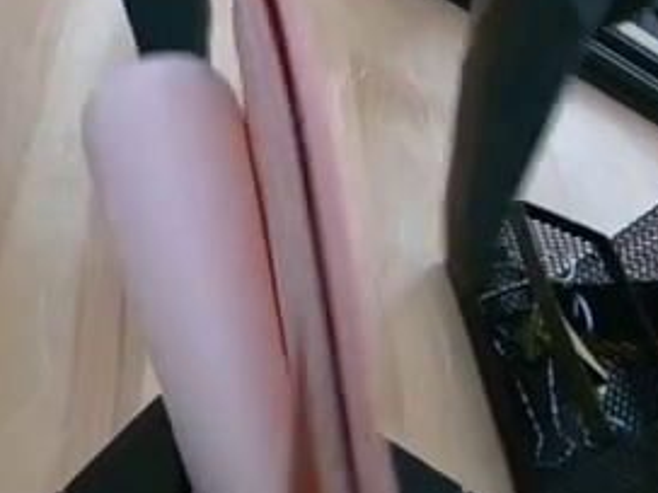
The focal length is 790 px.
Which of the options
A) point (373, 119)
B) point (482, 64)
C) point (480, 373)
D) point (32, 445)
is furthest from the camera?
point (373, 119)

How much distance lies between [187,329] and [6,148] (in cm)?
17.0

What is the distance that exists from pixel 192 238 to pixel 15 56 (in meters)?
0.202

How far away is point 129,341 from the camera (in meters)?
0.212

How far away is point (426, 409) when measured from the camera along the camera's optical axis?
277 millimetres

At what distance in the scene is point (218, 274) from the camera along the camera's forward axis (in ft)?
0.266

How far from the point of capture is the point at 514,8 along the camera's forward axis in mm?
124

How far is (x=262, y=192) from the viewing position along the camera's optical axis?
0.085 metres

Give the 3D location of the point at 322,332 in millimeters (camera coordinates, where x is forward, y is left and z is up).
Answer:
(79, 1, -9)

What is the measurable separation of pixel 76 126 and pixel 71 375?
94 millimetres

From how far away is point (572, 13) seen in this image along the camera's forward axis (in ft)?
0.420

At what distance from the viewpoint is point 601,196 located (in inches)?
19.19

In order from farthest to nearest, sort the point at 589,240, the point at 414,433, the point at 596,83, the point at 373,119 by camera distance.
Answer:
the point at 596,83, the point at 373,119, the point at 589,240, the point at 414,433

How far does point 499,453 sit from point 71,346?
0.159 m

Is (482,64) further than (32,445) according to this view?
No

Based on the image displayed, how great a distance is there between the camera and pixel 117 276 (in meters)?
0.222

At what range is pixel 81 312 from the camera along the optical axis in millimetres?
206

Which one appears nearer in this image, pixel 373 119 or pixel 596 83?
pixel 373 119

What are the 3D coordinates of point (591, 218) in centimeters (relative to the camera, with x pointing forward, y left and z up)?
(45.9, -13.5, 1.4)

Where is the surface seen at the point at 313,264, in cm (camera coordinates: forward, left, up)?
(7.8, 0.2, -0.2)

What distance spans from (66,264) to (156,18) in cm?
11.4

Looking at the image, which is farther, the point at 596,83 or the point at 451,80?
the point at 596,83

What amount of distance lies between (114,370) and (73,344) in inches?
0.52
